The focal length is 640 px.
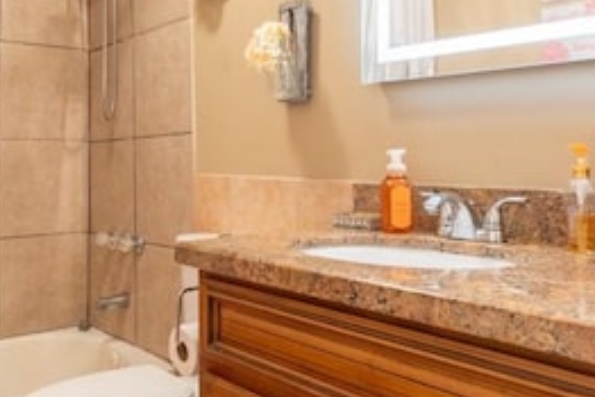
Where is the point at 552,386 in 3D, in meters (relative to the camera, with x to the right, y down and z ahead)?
(0.24, 0.18, 0.69)

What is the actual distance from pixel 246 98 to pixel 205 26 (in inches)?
12.2

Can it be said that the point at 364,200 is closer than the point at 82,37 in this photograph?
Yes

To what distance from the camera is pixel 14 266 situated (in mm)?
2421

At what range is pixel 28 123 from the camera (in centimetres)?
244

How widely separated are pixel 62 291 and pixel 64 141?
620mm

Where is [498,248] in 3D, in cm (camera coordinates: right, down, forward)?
(35, 8, 123)

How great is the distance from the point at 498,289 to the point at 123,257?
1.84 metres

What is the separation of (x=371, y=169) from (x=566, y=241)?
46 cm

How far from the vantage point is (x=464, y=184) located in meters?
1.37

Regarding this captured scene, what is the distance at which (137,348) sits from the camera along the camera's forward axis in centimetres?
232

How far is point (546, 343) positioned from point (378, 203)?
2.81 feet

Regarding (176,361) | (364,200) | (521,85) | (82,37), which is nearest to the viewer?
(521,85)

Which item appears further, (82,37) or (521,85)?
(82,37)

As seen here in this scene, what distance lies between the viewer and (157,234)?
7.21 feet

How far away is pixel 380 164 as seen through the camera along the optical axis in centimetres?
152

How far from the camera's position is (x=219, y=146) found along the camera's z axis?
6.34 feet

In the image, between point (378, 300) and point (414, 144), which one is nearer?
point (378, 300)

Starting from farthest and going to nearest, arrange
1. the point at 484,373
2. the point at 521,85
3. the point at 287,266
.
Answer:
the point at 521,85, the point at 287,266, the point at 484,373

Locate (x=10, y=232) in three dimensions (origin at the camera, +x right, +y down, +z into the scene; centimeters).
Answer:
(-114, 13, 241)

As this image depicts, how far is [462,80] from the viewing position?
1.37 metres

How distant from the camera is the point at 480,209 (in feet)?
4.36

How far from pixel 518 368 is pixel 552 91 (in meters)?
0.69
